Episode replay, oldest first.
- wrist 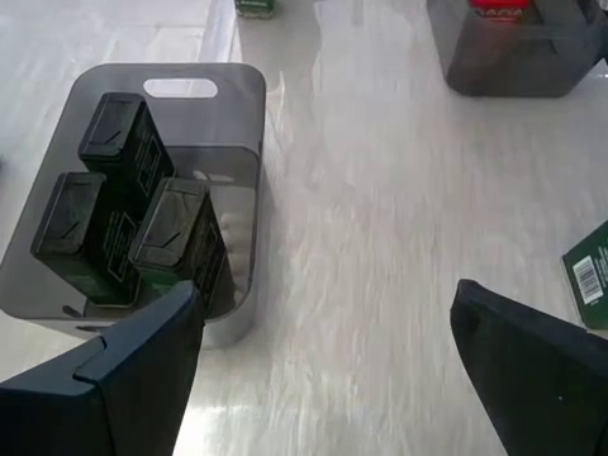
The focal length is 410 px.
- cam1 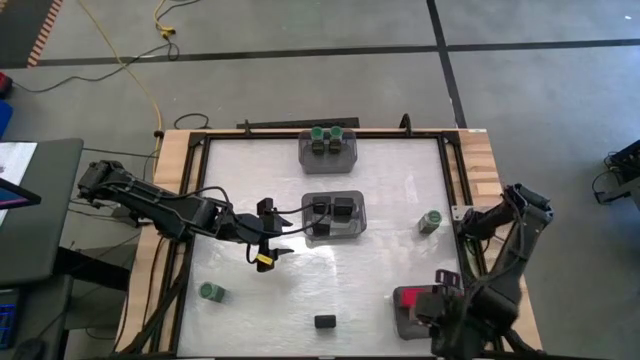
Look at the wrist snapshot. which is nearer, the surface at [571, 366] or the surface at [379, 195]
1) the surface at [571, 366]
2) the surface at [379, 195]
1) the surface at [571, 366]
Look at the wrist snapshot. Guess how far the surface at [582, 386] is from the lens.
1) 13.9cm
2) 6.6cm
2) 6.6cm
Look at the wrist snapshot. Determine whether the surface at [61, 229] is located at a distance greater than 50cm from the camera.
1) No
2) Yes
1) No
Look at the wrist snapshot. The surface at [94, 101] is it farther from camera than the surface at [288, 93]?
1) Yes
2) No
2) No
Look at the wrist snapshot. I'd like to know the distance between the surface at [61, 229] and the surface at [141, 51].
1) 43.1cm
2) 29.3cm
2) 29.3cm
